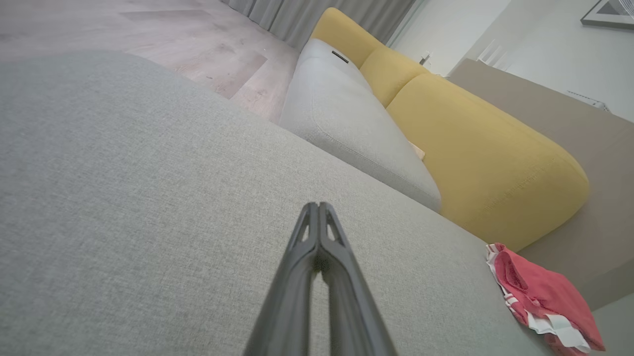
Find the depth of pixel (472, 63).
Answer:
around 157.3 cm
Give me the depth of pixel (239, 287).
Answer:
around 17.8 cm
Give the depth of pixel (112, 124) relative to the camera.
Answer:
around 22.2 cm
